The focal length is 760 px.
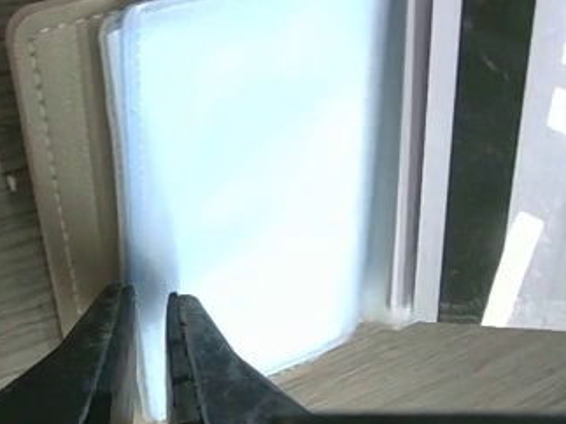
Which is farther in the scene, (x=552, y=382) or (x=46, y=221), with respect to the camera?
(x=552, y=382)

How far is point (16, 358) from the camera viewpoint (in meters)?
0.15

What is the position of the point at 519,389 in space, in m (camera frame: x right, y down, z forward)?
(0.083, 0.064, 0.288)

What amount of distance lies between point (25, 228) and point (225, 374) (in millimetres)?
63

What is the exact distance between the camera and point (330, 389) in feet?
0.72

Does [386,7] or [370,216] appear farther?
[370,216]

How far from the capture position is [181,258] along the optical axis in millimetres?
156

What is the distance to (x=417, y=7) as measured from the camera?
15.6cm

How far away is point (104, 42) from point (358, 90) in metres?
0.06

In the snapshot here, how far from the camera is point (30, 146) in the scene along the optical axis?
0.429ft

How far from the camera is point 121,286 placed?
14.9 centimetres

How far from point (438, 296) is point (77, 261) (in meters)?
0.09

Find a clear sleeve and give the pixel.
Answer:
[240, 141]

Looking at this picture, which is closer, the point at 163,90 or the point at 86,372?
the point at 86,372

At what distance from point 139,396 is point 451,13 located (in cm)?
10.5

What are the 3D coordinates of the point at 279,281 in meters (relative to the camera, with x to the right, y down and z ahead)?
(-0.001, 0.016, 0.174)

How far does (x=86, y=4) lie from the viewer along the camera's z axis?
126mm

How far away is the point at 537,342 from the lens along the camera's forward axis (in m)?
0.28
